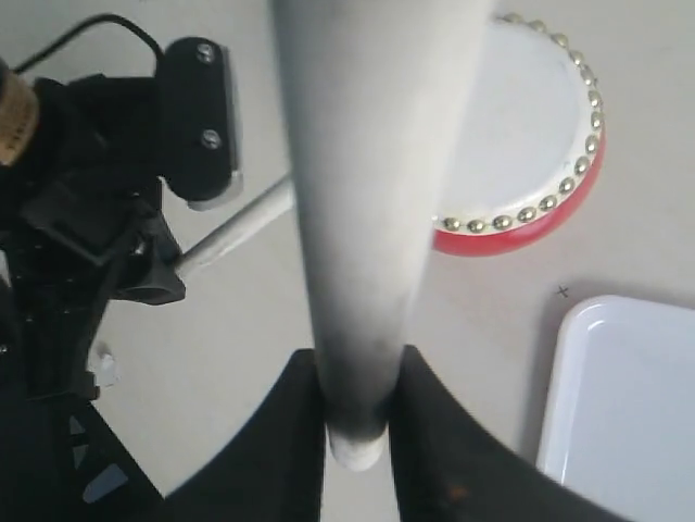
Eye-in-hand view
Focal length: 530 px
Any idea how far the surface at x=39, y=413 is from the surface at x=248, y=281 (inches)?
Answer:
Somewhere around 8.3 in.
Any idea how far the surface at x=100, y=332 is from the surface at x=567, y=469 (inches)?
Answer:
Somewhere around 14.4 in.
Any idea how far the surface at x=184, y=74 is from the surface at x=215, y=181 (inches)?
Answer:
Somewhere around 1.7 in.
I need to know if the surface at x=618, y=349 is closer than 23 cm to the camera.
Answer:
no
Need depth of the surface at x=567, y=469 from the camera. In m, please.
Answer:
About 0.345 m.
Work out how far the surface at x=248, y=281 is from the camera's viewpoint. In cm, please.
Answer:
That's 42.1 cm.
